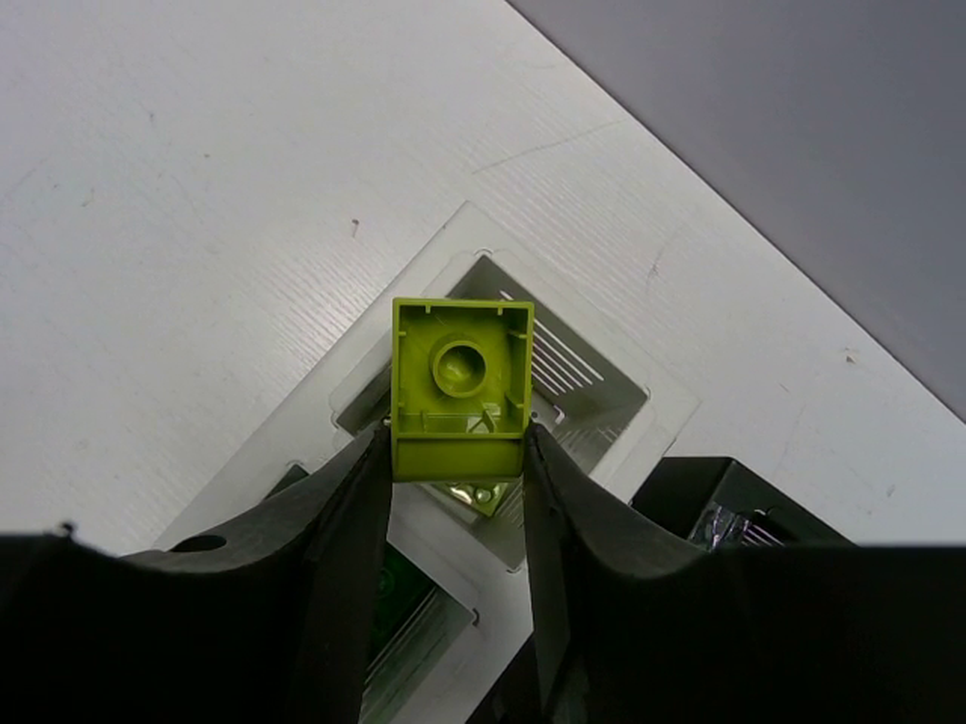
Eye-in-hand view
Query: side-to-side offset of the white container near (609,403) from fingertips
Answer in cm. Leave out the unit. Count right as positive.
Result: 5.5
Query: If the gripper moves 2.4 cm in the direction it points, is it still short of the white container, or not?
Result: Yes.
